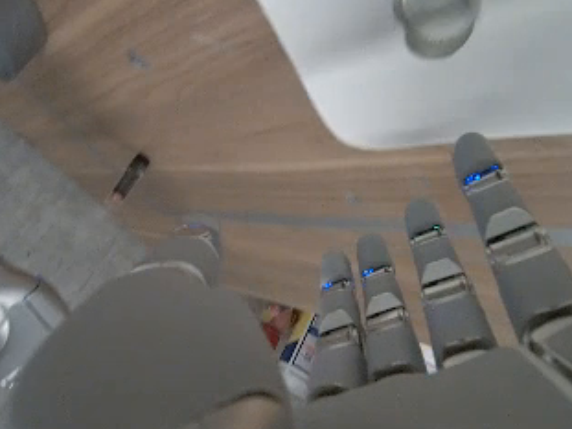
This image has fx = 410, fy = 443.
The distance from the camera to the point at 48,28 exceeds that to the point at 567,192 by 6.4 in.
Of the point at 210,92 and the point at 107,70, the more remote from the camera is the point at 107,70.
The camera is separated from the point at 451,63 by 9.0 in.
